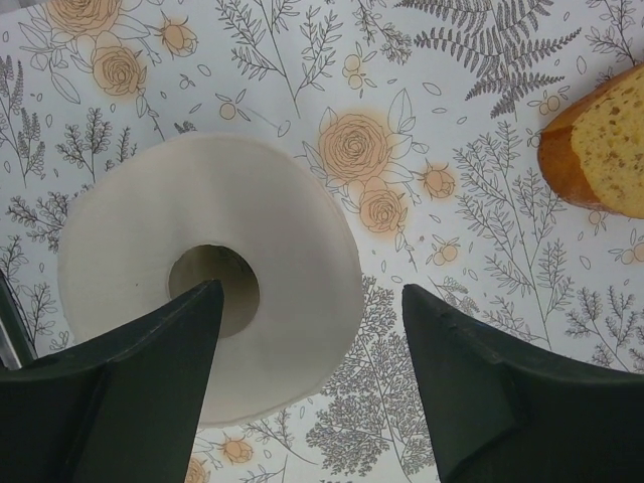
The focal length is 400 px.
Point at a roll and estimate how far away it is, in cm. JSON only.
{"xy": [202, 206], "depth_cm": 13.6}
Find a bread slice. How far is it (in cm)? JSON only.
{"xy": [591, 148], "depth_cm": 21.9}
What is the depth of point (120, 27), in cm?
21.6
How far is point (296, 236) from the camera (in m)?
0.139
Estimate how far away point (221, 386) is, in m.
0.149
